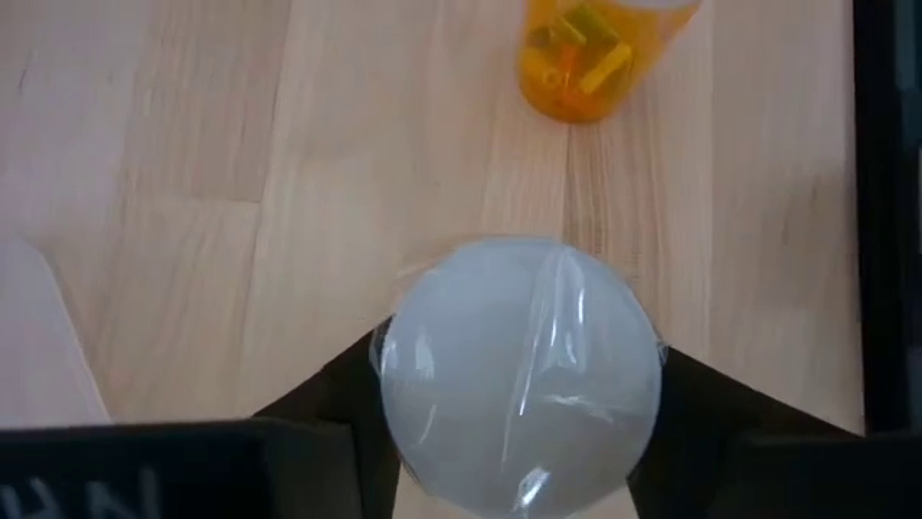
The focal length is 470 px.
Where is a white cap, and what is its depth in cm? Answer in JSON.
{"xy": [520, 376], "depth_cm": 7.5}
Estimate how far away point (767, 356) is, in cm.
14.6
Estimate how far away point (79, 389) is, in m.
0.14
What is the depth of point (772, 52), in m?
0.16
